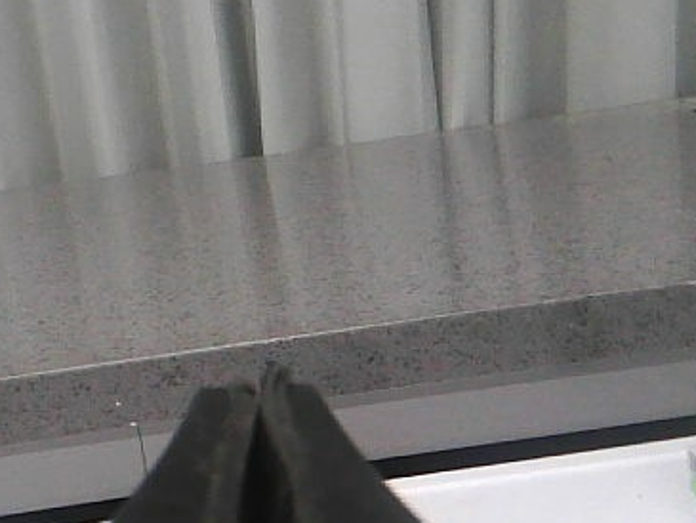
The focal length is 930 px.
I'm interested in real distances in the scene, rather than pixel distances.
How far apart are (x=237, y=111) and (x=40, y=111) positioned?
0.243 m

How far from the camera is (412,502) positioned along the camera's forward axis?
0.533 metres

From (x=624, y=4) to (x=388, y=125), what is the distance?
0.318 meters

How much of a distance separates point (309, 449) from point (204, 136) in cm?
106.3

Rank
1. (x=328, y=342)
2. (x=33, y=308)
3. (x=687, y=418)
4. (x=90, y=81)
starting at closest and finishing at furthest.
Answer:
(x=328, y=342) < (x=687, y=418) < (x=33, y=308) < (x=90, y=81)

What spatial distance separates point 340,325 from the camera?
53.5 centimetres

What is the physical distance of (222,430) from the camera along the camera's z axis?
106 millimetres

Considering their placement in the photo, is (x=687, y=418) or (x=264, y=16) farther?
(x=264, y=16)

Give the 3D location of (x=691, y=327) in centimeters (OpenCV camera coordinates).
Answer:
(19.0, 3.6, 54.9)

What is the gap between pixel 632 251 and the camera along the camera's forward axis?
60.7 centimetres

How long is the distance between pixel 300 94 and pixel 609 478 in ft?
2.334

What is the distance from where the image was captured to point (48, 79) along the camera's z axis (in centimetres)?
109.4

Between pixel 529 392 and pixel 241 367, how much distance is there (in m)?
0.167

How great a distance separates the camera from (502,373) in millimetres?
546

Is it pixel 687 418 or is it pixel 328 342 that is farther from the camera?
pixel 687 418

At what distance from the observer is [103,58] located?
3.535 ft

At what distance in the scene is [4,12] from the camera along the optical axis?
41.91 inches

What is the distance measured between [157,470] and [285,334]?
43.2cm

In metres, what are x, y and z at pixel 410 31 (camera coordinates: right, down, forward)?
(0.074, -0.273, 1.118)

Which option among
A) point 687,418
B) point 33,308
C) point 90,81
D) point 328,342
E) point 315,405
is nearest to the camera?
point 315,405

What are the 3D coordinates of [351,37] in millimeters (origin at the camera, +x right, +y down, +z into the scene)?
(4, -268, 1118)

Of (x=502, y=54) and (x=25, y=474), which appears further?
(x=502, y=54)

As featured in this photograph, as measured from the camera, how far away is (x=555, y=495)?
1.736 ft
